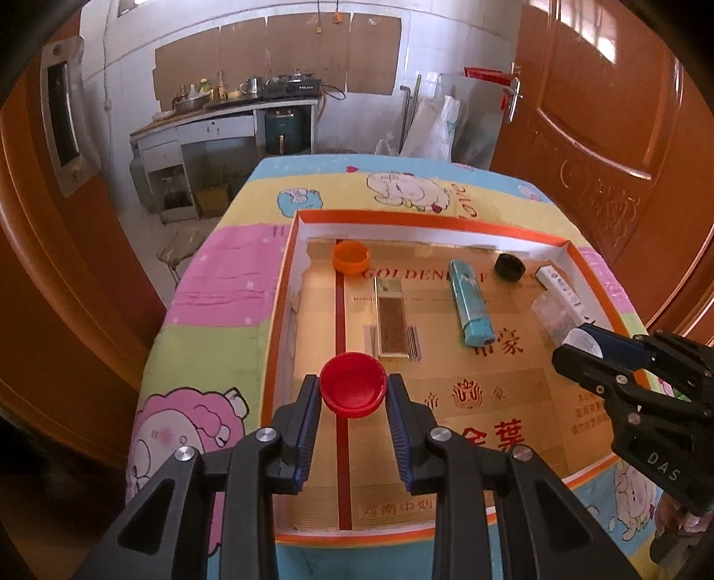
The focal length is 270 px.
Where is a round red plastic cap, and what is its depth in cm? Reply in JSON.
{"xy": [353, 379], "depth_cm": 12.7}
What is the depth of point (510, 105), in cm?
64.9
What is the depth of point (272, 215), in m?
0.273
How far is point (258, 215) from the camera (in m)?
0.274
